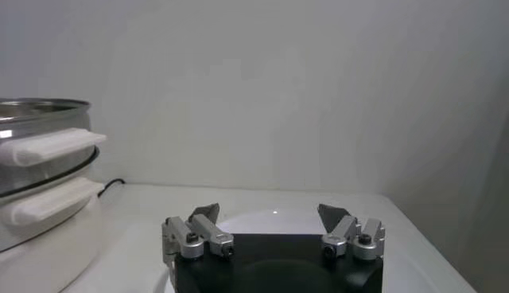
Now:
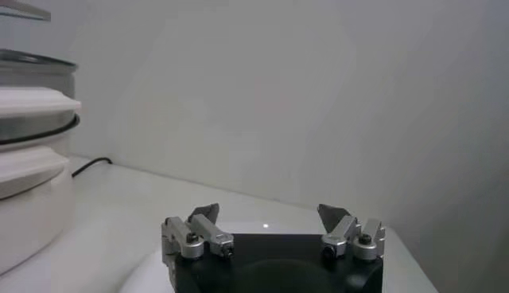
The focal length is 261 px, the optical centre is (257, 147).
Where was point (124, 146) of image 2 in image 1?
[134, 165]
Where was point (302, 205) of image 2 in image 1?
[304, 191]
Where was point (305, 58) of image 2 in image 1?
[285, 59]
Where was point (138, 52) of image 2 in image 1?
[133, 77]
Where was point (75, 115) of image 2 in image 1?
[95, 148]
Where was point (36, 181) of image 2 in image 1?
[78, 207]
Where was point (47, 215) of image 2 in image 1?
[89, 234]
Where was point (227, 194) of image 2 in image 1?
[235, 193]
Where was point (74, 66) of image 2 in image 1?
[88, 105]
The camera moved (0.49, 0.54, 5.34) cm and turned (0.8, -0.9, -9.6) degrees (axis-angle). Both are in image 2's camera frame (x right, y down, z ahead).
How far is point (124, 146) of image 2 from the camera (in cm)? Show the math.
Match in image 1: (134, 165)
Lens distortion: small
Corrected for the turn = (134, 165) rotated by (-0.8, 0.9, 9.6) degrees = (137, 148)
Parallax in x = 137 - 124 = 13 px
Pixels from centre = 137 - 257 = -120 px
Depth = (focal length * move right - pixels from centre * move ahead) / parallax = (261 * 0.49 - (-120) * 5.34) / 13 = (127.89 - (-640.8)) / 13 = 768.69 / 13 = 59.1 cm
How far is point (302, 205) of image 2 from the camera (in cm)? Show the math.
Match in image 1: (304, 191)
Lens distortion: small
Corrected for the turn = (304, 191) rotated by (-0.8, 0.9, 9.6) degrees = (300, 202)
Parallax in y = 202 - 205 = -3 px, too small to triangulate
Depth by eye ≈ 55.4 cm
